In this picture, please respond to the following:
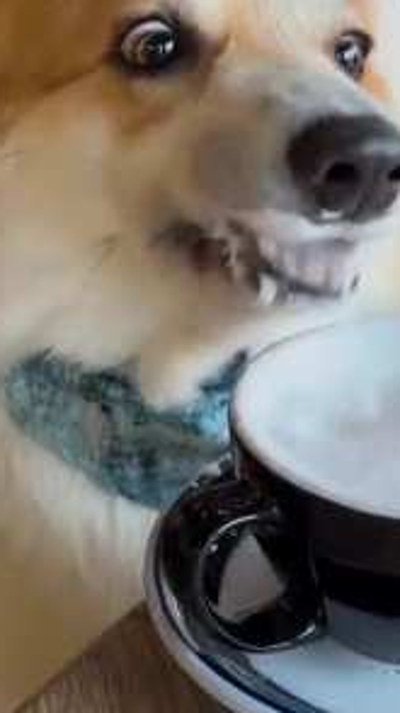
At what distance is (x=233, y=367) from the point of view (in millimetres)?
914

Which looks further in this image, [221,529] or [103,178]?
[103,178]

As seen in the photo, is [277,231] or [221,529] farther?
[277,231]

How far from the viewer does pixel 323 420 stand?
0.55 meters

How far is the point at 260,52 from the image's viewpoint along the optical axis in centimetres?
99

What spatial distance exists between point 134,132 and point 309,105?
15cm

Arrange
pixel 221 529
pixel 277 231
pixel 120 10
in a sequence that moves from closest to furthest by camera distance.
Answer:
pixel 221 529, pixel 277 231, pixel 120 10

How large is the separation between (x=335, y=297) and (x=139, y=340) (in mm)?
140

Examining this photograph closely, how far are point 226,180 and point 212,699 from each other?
38 cm

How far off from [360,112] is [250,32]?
197 mm

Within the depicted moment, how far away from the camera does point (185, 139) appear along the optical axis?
36.6 inches

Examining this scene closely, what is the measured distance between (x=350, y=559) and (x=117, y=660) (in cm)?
14

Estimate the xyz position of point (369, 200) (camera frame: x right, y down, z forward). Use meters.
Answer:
(0.09, -0.09, 0.80)

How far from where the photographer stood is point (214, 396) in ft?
2.92

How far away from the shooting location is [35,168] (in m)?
0.98

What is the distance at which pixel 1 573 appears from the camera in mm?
932

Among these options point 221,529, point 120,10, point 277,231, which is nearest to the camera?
point 221,529

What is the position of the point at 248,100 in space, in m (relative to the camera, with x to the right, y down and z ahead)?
(0.03, -0.16, 0.92)

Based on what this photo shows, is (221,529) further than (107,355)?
No

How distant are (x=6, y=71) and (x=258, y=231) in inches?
11.6

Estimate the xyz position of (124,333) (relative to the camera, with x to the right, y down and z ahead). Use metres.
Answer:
(-0.05, -0.01, 0.92)

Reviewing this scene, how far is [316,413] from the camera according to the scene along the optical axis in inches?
21.7

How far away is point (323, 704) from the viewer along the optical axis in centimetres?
52
